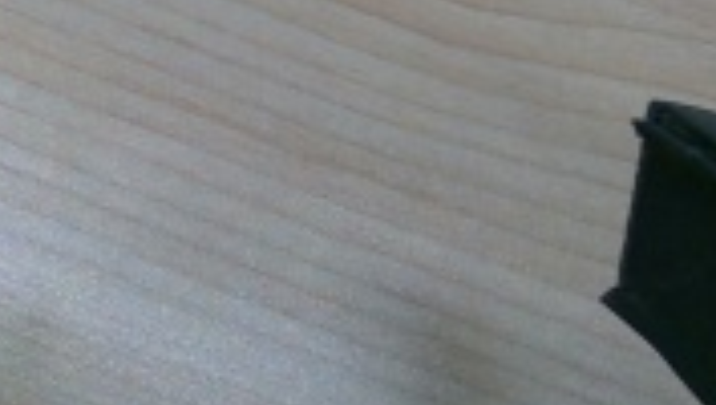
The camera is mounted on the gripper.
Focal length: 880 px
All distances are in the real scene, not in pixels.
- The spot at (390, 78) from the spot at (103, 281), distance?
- About 5.7 centimetres
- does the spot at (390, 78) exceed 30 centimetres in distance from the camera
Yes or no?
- No
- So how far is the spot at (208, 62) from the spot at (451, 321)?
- About 5.5 centimetres
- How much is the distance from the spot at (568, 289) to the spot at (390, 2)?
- About 5.5 centimetres
